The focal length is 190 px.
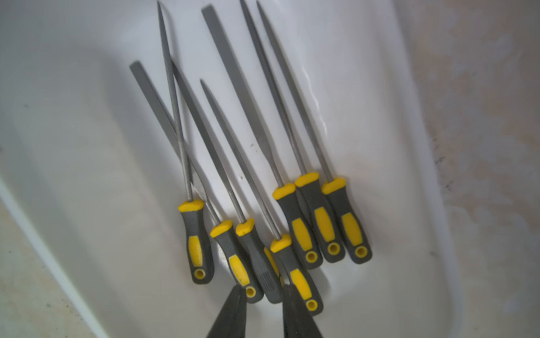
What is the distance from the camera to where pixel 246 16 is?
0.397 feet

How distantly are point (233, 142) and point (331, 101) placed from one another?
2.80 inches

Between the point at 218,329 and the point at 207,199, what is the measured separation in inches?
3.54

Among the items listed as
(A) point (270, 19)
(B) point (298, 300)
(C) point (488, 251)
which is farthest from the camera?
(C) point (488, 251)

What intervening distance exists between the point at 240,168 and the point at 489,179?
18.1cm

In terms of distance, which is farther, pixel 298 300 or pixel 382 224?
pixel 382 224

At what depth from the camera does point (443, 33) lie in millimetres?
128

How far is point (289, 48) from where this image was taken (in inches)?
4.94

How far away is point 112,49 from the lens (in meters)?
0.128

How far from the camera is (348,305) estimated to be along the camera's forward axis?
145mm

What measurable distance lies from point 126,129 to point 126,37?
57 millimetres

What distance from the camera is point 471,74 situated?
132mm

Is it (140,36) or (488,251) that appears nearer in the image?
(140,36)

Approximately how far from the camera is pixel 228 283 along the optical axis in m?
0.147

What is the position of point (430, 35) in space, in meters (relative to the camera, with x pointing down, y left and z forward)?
(-0.080, -0.103, 0.128)

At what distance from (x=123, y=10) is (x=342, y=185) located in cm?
18.0

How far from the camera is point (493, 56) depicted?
13.0cm

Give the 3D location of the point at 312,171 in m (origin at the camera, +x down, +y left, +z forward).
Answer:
(0.002, -0.030, 0.138)

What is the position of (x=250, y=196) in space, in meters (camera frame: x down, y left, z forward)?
(0.019, 0.015, 0.142)

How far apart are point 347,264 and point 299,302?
0.289 feet

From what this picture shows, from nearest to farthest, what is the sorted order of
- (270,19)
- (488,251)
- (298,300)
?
(298,300), (270,19), (488,251)

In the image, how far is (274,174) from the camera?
0.453ft

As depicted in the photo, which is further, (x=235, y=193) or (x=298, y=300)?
(x=235, y=193)
